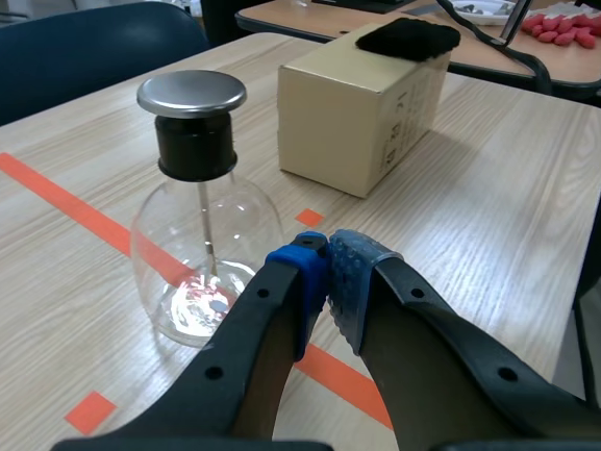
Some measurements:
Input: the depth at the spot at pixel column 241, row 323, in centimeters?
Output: 7.4cm
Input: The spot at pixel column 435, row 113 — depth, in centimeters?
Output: 48.0cm
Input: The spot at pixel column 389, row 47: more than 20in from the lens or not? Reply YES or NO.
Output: NO
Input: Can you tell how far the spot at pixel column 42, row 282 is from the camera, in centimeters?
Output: 29.7cm
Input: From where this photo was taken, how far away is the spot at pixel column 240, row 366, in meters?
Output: 0.063m
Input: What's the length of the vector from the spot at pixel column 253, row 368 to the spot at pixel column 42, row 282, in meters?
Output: 0.297m
